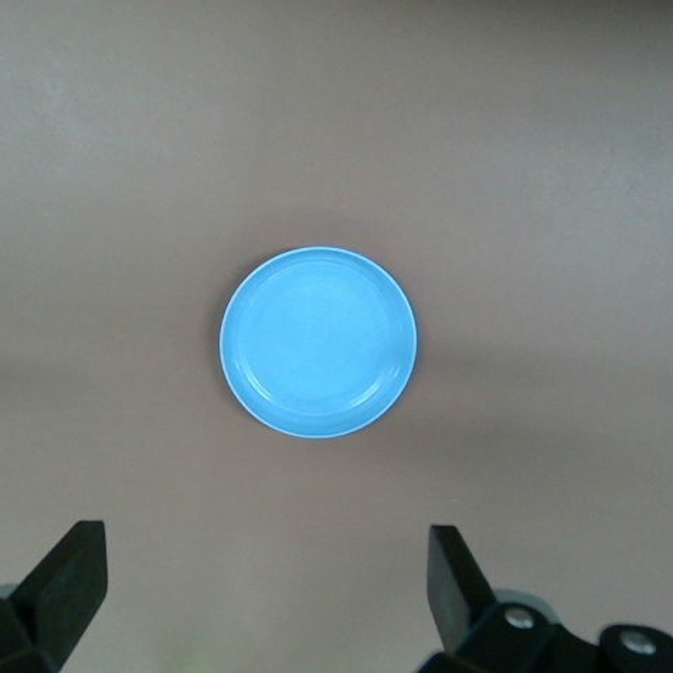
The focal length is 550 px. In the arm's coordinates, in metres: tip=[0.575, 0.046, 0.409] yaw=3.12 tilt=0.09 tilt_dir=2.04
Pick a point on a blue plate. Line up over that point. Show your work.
Blue plate: at (319, 336)
Where the gripper would land: (276, 316)
Error right in the image ≈ 0.043 m
Error up in the image ≈ -0.020 m
Image right, in the arm's axes = (cos(yaw), sin(yaw)) = (cos(3.12), sin(3.12)) = (-1.000, 0.022)
Image up, in the arm's axes = (-sin(yaw), cos(yaw)) = (-0.022, -1.000)
Move = error right * image right + error up * image up = 0.043 * (-1.000, 0.022) + (-0.020) * (-0.022, -1.000) = (-0.043, 0.021) m
Target = tip + move = (0.575, 0.046) + (-0.043, 0.021) = (0.532, 0.067) m
Distance to move = sqrt((-0.043)^2 + 0.021^2) = 0.048 m
Already lined up (within 0.02 m)? 0.048 >= 0.02, so no
